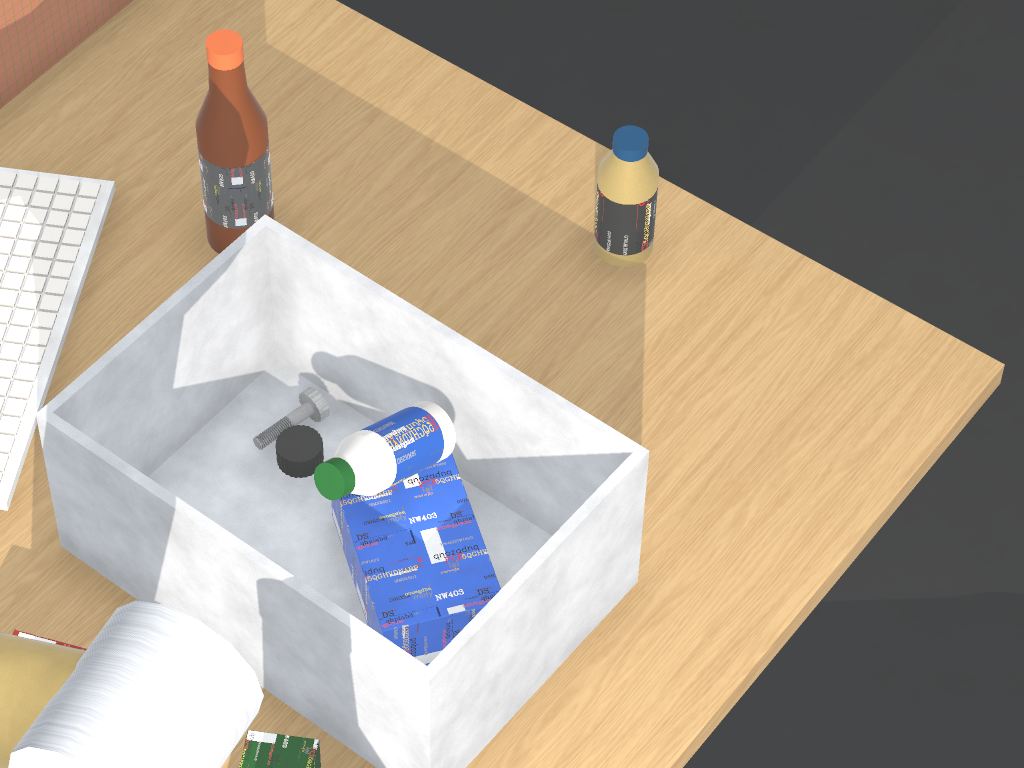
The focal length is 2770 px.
What distance separates the cap seen at x=299, y=451 from the bottle seen at x=232, y=146? No need to be exact.
around 26 cm
How far into the scene is the box seen at x=417, y=559, counting from the camera? No need to be exact.
around 212 cm
which one closer to camera, point x=284, y=342 or point x=966, y=432?
point x=284, y=342
Depth estimate for the bottle seen at x=232, y=146, please. No need to be exact.
around 229 cm
Give me the range from the camera to the cap seen at x=299, y=451. No need to be exact.
around 224 cm
How far does the camera sit from point x=196, y=474? No need to be exact.
around 225 cm
Is the camera more than 200 cm away from point x=746, y=176? Write 1 for yes and 0 for no.
1
Measure the straight-line distance from the box seen at x=417, y=559 to point x=746, y=176. No need to be exact.
around 148 cm
